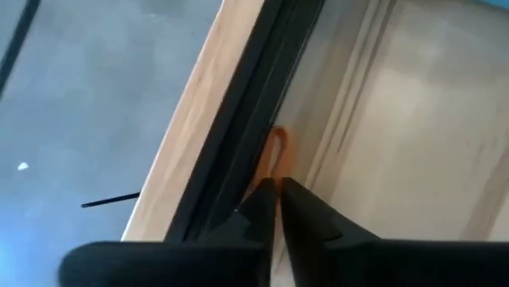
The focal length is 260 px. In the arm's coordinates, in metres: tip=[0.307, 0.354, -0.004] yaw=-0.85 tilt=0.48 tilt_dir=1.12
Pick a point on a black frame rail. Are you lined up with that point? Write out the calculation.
Black frame rail: at (239, 135)
Spot straight below the gripper: (280, 190)
Gap right in the image ≈ -0.012 m
Gap up in the image ≈ 0.021 m
Image right, in the arm's axes = (cos(yaw), sin(yaw)) = (cos(-0.85), sin(-0.85)) = (0.660, -0.751)
Image up, in the arm's axes = (-sin(yaw), cos(yaw)) = (0.751, 0.660)
Move = gap right × image right + gap up × image up = -0.012 × (0.660, -0.751) + 0.021 × (0.751, 0.660) = (0.008, 0.023) m
Target = tip + move = (0.307, 0.354) + (0.008, 0.023) = (0.315, 0.377) m
Length of the move = √(0.008² + 0.023²) = 0.024 m
Lined up (within 0.02 m)? 0.024 ≥ 0.02, so no
